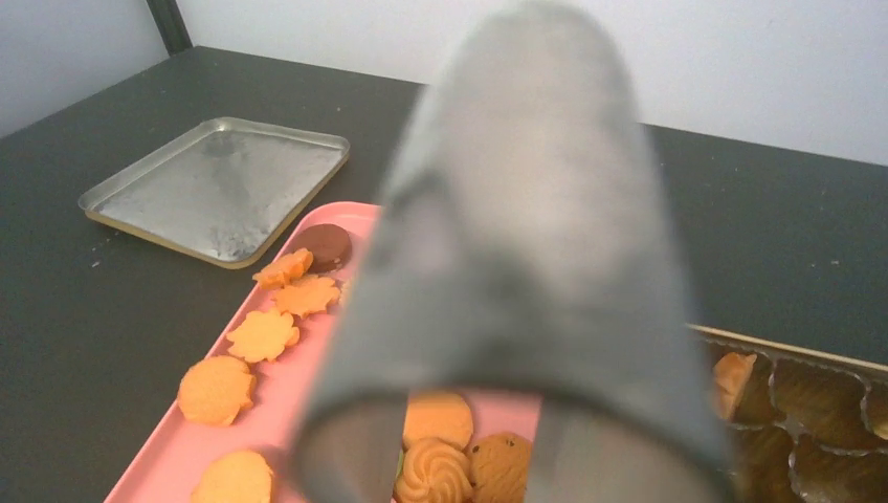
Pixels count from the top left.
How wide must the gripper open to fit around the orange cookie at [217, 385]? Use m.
Roughly 0.041 m.
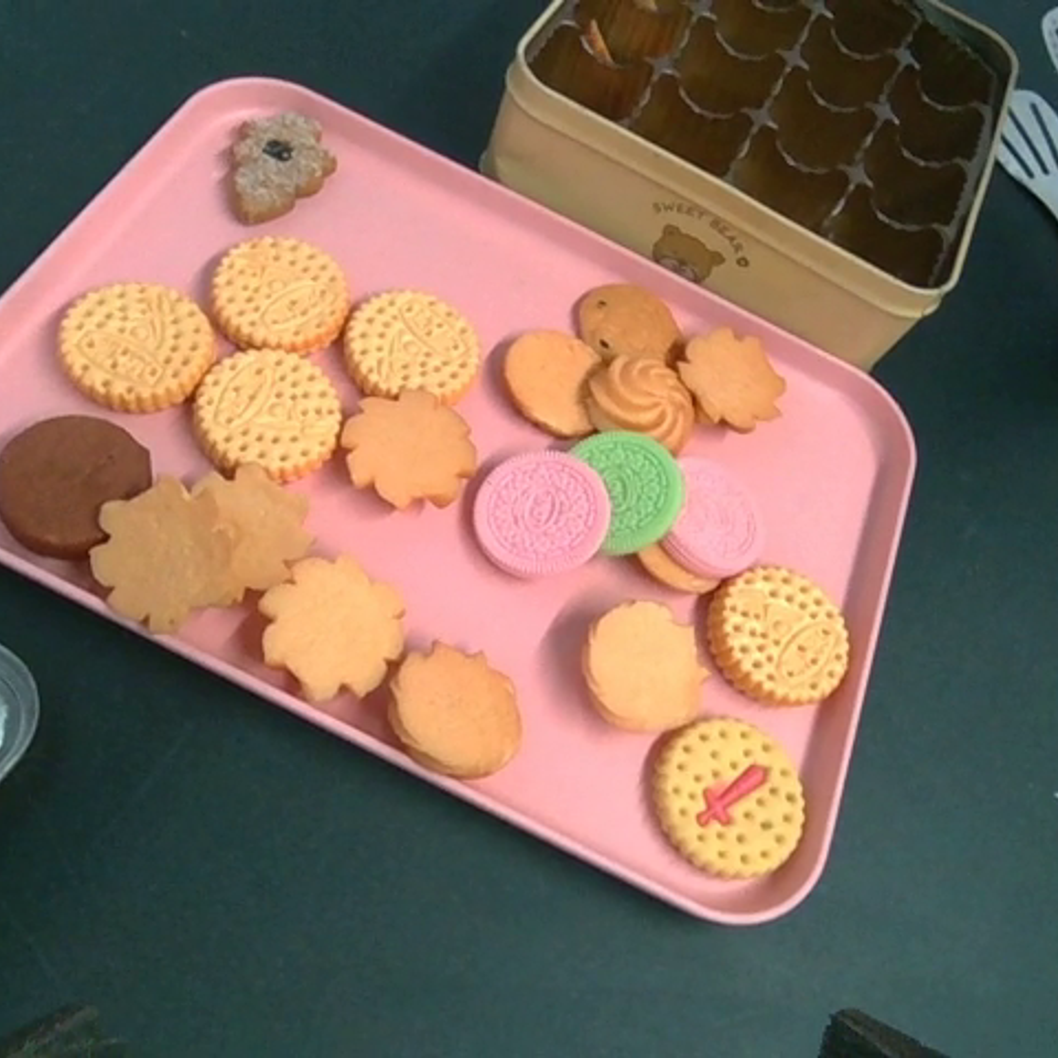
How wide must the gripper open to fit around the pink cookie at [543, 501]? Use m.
Roughly 0.044 m.
